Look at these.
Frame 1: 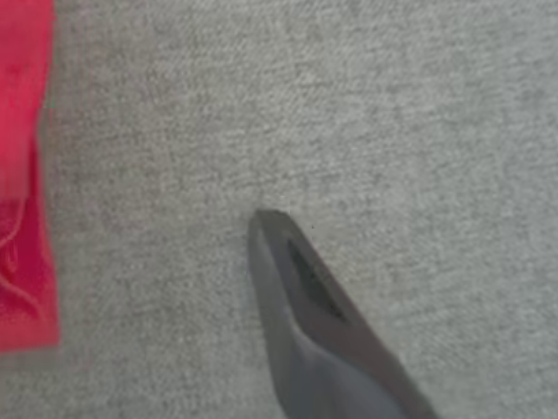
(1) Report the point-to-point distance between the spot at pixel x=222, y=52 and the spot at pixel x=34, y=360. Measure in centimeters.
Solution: 5.6
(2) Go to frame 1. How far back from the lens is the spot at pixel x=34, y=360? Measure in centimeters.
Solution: 9.5
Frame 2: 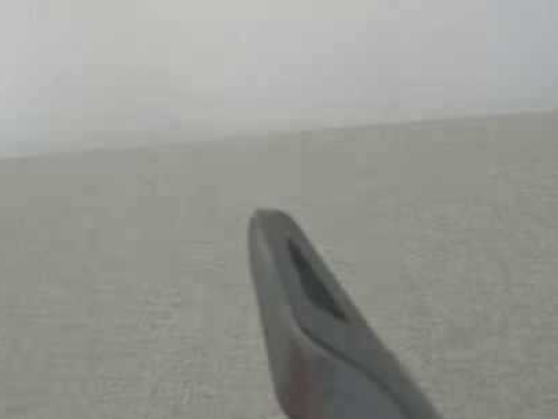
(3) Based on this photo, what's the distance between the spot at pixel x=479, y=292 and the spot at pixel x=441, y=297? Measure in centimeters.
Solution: 1.5
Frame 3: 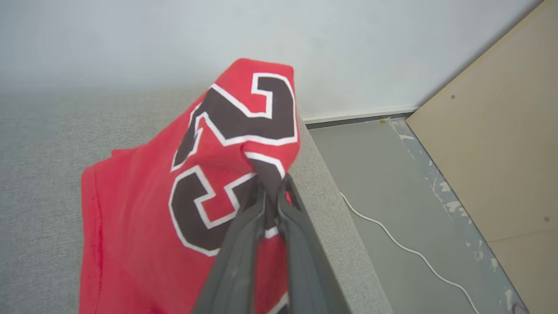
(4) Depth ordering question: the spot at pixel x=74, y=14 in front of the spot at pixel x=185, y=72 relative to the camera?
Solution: Yes.
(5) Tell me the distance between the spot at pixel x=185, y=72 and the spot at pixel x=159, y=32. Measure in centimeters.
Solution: 7.8
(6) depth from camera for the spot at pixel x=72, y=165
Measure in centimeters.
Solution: 21.9
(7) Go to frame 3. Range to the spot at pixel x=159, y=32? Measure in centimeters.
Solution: 32.9
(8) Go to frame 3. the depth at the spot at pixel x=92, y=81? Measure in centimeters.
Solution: 35.9
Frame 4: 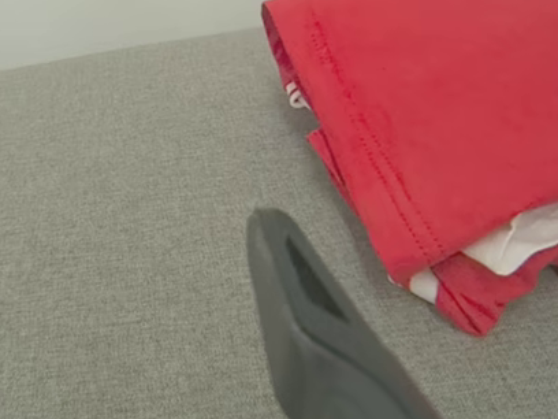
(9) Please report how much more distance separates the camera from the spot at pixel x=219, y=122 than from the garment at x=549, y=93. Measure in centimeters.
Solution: 9.1
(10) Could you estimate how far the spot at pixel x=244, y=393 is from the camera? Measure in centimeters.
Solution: 20.8
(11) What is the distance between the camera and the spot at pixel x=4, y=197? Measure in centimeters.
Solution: 28.5
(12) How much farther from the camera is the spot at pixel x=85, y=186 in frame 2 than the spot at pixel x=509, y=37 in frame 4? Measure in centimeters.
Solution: 13.3
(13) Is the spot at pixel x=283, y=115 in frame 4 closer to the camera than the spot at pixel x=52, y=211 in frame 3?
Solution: No.
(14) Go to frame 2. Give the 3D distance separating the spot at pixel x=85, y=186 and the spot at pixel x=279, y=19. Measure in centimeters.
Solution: 22.5
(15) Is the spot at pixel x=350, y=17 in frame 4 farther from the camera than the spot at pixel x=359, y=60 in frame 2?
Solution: No.
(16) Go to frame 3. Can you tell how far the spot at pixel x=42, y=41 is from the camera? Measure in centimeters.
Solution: 28.4
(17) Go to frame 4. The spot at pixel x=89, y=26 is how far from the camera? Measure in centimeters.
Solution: 55.4
